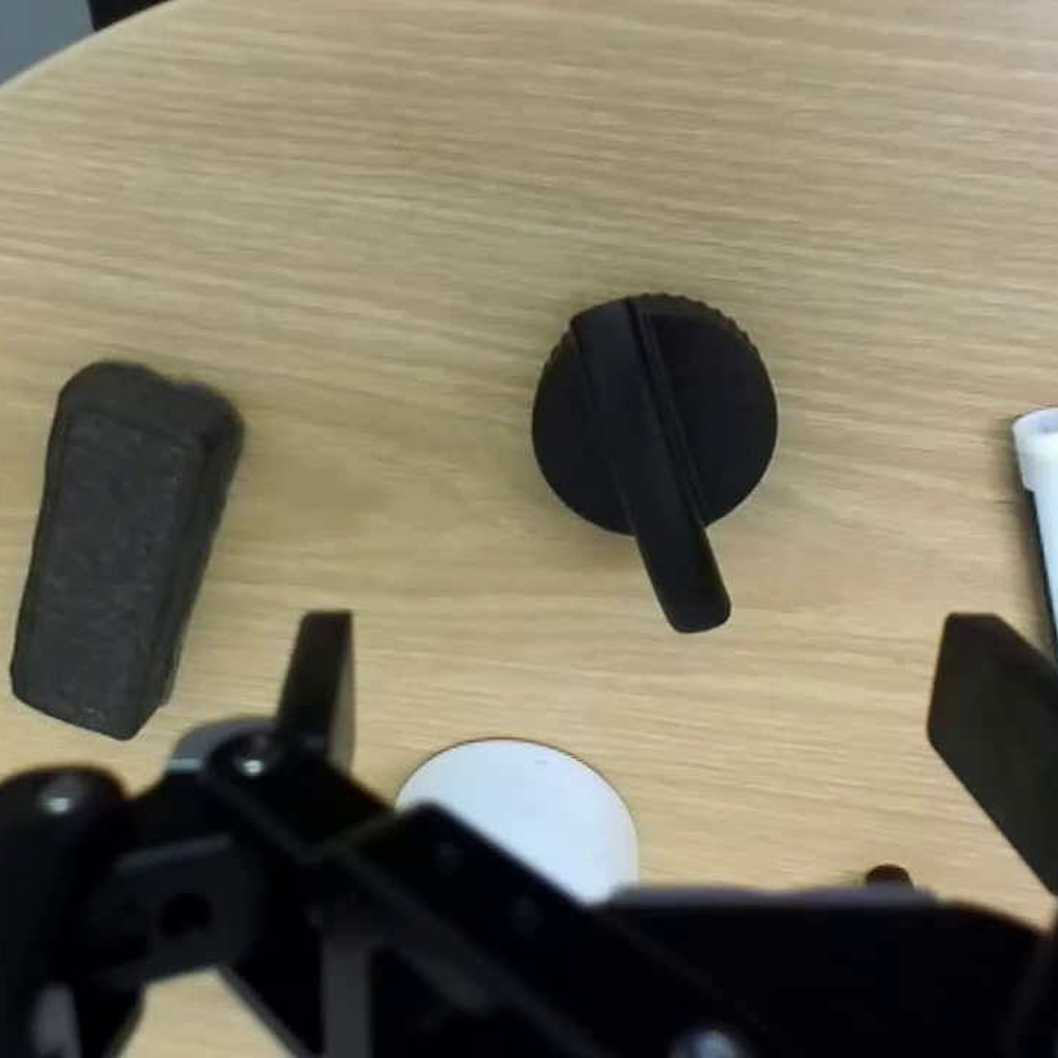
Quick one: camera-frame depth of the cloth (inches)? I can't see the cloth here.
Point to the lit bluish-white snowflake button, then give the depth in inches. I can't tell, because I don't see any lit bluish-white snowflake button.
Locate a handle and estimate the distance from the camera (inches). (659, 426), 10.5 in
